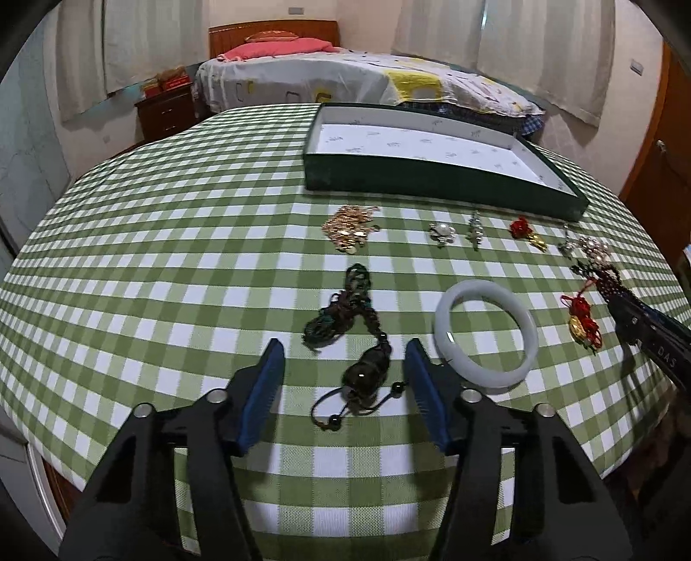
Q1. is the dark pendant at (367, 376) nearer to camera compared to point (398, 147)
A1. yes

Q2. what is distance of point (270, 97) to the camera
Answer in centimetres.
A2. Approximately 86.1 cm.

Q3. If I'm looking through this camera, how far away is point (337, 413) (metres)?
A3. Roughly 0.109 m from the viewpoint.

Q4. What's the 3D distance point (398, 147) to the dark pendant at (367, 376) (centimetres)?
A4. Looks like 28.6 cm.

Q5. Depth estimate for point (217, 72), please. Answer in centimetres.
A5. Its depth is about 121.0 cm.

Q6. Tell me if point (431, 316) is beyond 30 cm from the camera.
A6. no

